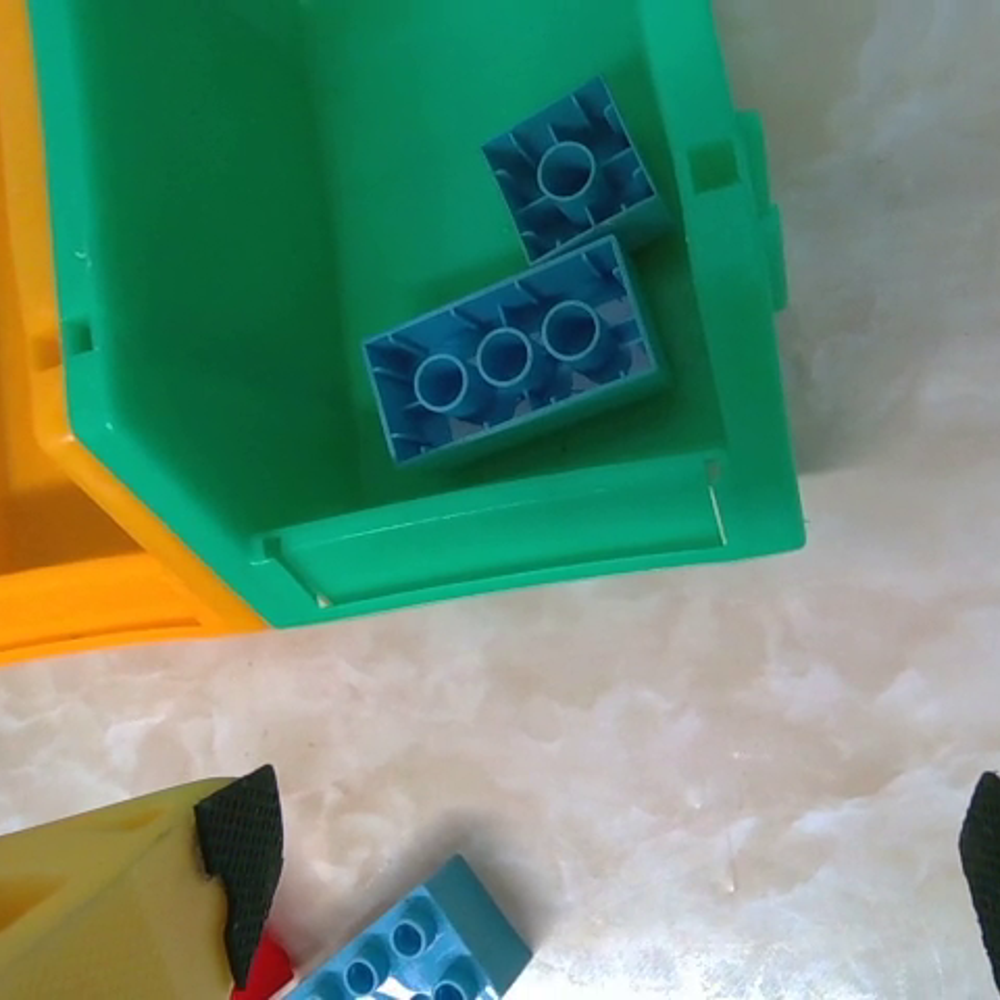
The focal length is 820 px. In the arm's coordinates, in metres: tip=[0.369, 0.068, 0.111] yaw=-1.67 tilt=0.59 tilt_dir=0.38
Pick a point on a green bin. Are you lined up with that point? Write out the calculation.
Green bin: pixel (198, 251)
Spot straight below the gripper: (742, 687)
Offset right in the picture ~ -0.102 m
Offset up in the picture ~ 0.093 m
Picture right, in the arm's axes = (cos(yaw), sin(yaw)) = (cos(-1.67), sin(-1.67)) = (-0.099, -0.995)
Picture up, in the arm's axes = (-sin(yaw), cos(yaw)) = (0.995, -0.099)
Move = offset right * picture right + offset up * picture up = -0.102 * (-0.099, -0.995) + 0.093 * (0.995, -0.099) = (0.103, 0.092) m
Target = tip + move = (0.369, 0.068) + (0.103, 0.092) = (0.472, 0.160) m
Distance to move = sqrt(0.103**2 + 0.092**2) = 0.138 m
Lined up (within 0.02 m)? 0.138 >= 0.02, so no
